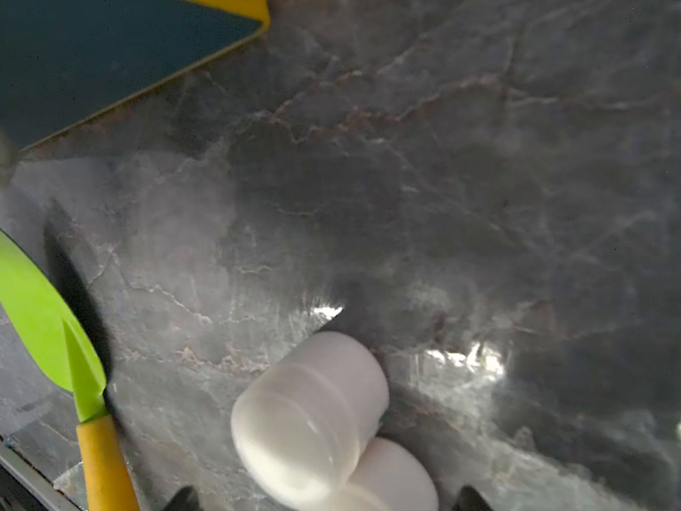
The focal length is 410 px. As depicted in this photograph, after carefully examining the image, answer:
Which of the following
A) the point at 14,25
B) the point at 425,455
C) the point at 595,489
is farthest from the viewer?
the point at 425,455

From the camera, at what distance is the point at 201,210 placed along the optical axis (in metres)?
0.138

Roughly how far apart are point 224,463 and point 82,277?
105mm

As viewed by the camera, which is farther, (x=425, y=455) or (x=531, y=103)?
(x=425, y=455)

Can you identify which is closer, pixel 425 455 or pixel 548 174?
pixel 548 174

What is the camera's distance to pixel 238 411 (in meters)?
0.104

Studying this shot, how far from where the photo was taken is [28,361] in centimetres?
24.8

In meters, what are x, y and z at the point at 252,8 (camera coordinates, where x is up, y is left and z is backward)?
(0.052, 0.020, -0.096)

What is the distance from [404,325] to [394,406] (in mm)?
26

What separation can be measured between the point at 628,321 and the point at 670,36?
0.049 m

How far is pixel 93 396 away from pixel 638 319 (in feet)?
0.751

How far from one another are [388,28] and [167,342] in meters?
0.138

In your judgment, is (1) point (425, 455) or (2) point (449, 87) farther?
(1) point (425, 455)

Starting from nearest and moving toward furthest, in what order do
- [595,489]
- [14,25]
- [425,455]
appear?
[14,25] → [595,489] → [425,455]

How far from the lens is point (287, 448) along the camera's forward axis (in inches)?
3.86

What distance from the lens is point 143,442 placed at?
0.203 metres

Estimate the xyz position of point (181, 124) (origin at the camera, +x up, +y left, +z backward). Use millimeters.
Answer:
(39, 51, -133)

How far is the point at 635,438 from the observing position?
0.092 meters

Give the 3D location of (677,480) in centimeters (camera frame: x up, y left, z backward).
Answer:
(-4.6, -7.3, -9.0)

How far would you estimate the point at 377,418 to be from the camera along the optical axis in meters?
0.111

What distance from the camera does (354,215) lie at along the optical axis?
0.365 ft

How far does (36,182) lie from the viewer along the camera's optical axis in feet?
0.609

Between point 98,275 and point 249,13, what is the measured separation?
0.137 m
